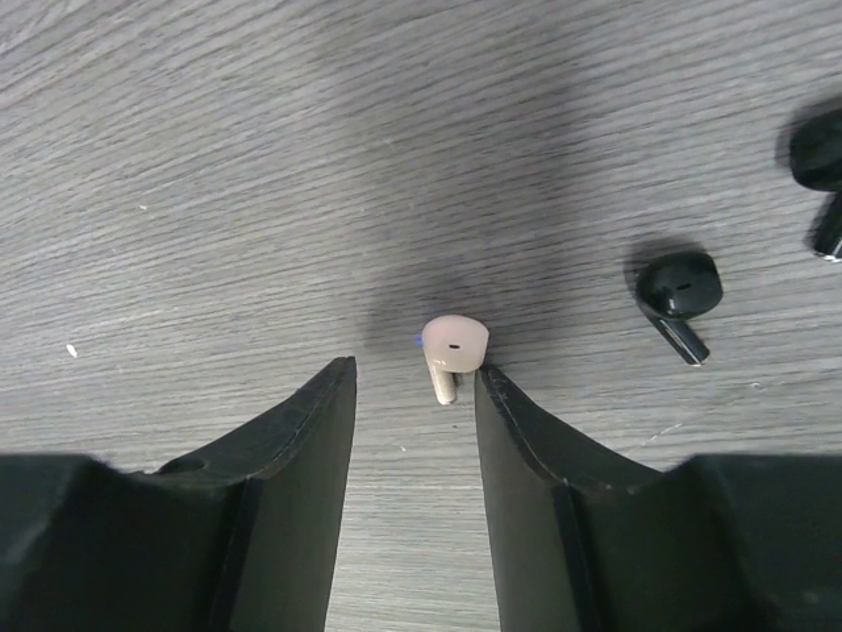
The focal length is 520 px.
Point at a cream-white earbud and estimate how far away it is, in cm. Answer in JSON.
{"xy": [454, 341], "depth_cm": 14.0}
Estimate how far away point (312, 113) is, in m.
0.124
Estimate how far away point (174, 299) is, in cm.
16.8
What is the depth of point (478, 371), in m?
0.139
